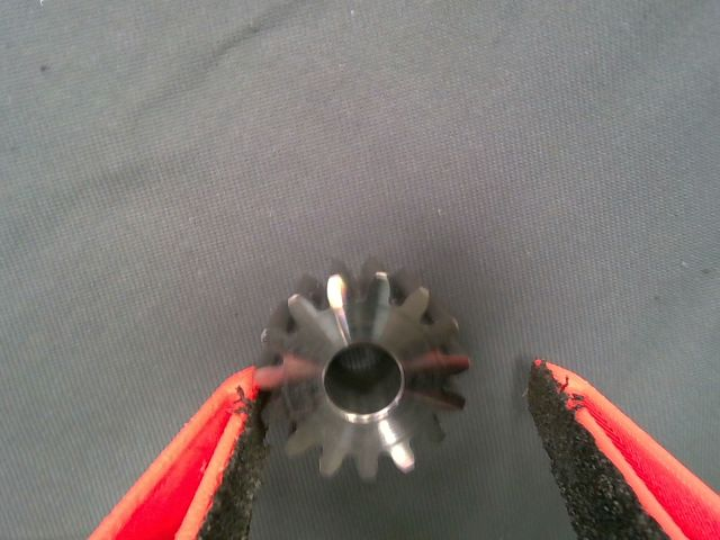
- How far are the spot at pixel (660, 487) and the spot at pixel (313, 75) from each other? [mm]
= 104
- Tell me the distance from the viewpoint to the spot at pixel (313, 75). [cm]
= 10.1
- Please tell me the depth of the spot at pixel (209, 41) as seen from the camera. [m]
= 0.099
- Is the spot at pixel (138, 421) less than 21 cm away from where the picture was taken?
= Yes.
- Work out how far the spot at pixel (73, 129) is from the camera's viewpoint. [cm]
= 9.9
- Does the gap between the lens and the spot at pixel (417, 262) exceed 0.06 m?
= Yes.
